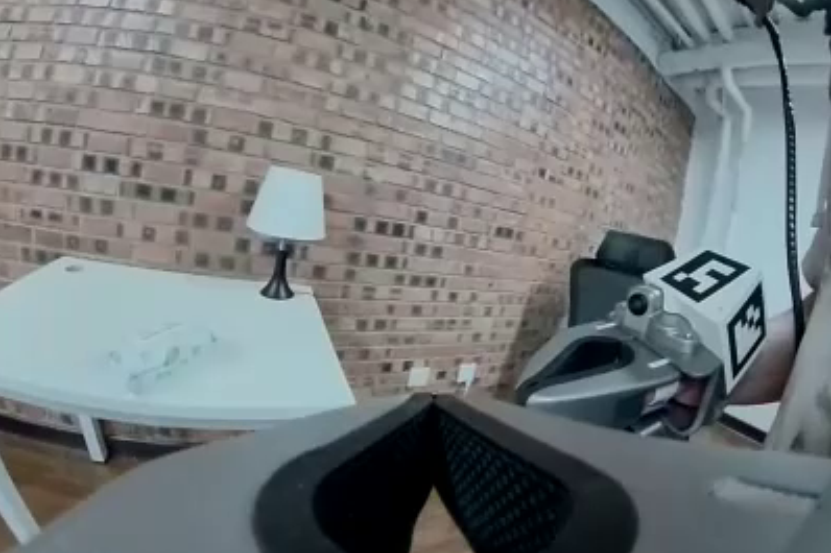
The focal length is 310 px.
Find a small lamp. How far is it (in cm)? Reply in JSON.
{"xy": [289, 203], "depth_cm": 76.5}
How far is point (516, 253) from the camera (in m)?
1.385
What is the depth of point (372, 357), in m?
1.155
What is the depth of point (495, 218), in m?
1.289
